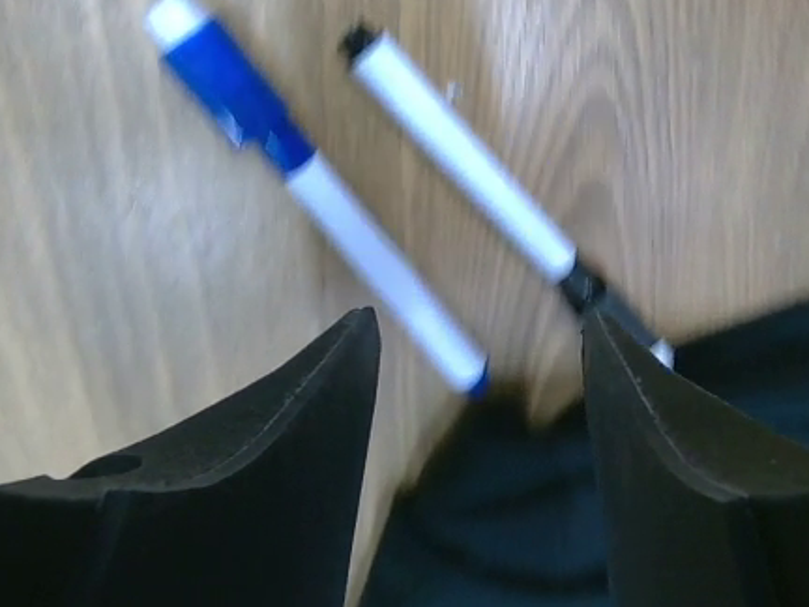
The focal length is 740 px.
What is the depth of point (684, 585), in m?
0.064
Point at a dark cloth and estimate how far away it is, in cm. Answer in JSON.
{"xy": [487, 579], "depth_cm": 18.4}
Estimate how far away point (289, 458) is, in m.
0.089
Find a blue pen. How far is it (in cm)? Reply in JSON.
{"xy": [199, 51], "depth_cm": 13.5}
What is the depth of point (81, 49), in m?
0.143
